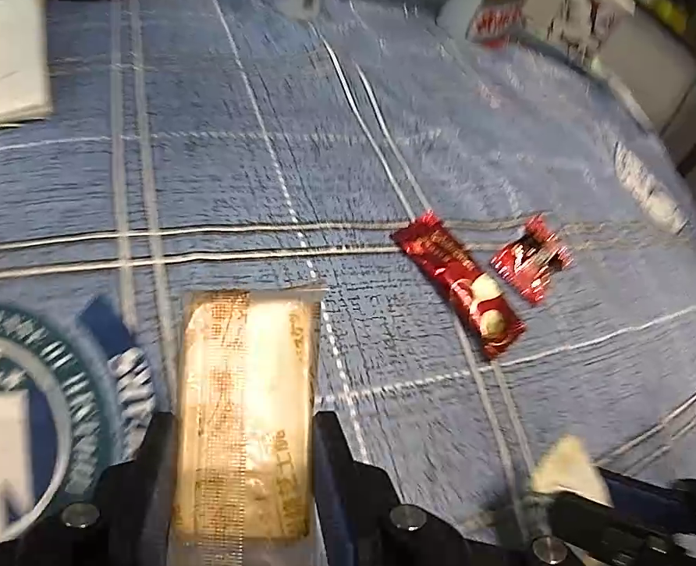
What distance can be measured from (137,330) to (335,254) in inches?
4.05

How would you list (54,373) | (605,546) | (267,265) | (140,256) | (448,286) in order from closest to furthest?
1. (605,546)
2. (54,373)
3. (140,256)
4. (267,265)
5. (448,286)

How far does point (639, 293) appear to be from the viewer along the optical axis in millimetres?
336

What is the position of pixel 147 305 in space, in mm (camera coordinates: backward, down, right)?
(-185, 9, -82)

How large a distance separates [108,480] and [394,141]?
27.4 cm

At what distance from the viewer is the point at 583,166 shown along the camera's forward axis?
410 mm

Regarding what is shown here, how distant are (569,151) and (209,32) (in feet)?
1.09

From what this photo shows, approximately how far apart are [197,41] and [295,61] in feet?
0.24

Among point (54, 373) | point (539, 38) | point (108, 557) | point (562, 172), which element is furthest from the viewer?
point (539, 38)

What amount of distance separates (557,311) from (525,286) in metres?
0.03

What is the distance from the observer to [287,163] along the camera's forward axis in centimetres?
26.0

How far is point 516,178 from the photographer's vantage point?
0.34m

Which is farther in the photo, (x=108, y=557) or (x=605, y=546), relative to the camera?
(x=605, y=546)

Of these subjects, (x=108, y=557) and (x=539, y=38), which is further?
(x=539, y=38)

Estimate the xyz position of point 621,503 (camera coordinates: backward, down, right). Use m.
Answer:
(-0.152, 0.081, 0.113)

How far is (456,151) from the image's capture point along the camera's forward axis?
1.042 feet

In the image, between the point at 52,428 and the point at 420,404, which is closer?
the point at 52,428

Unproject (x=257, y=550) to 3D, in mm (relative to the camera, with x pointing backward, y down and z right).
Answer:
(-98, 63, -19)

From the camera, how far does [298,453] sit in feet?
0.37

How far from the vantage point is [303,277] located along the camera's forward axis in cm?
22.2

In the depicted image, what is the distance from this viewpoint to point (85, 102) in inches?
9.27

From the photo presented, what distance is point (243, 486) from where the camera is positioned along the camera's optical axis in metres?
0.11
